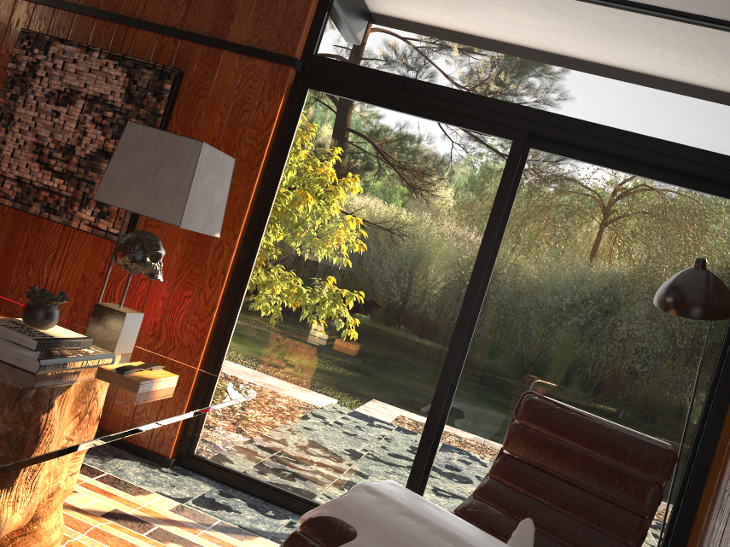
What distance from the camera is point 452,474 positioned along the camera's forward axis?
335cm

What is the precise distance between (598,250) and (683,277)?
0.73 meters

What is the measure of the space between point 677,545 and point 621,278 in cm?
109

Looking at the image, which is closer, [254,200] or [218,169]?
[218,169]

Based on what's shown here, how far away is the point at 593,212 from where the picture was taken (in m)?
3.29

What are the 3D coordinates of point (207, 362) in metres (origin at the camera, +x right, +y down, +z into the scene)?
(-0.73, 0.41, 3.54)

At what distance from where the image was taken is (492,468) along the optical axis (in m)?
2.81

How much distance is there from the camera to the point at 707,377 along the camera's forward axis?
3161 mm

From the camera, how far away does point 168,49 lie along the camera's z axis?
11.8ft

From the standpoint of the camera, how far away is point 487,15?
338 cm

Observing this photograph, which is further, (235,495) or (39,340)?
(235,495)

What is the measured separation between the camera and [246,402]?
3.51m

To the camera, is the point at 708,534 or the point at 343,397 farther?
the point at 343,397

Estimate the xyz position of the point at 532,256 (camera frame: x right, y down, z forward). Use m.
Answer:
(0.73, -0.08, 3.33)

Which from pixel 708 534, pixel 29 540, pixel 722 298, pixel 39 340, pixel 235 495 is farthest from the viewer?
pixel 235 495

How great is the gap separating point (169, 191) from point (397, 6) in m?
1.69

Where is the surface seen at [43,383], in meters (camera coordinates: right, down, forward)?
(-0.79, 0.27, 1.86)

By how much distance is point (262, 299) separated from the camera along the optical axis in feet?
11.6

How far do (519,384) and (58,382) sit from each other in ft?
6.65

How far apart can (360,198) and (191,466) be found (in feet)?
4.82

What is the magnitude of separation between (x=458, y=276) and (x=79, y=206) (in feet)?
5.96

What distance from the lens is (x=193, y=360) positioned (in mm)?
3489

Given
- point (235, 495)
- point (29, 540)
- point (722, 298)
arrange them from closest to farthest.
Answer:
point (29, 540), point (722, 298), point (235, 495)
